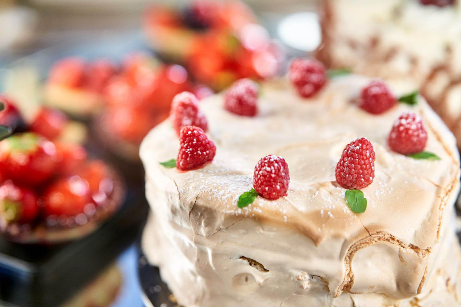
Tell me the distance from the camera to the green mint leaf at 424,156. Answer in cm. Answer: around 32cm
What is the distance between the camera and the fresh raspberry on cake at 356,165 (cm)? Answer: around 30cm
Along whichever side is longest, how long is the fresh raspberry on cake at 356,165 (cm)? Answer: around 2cm
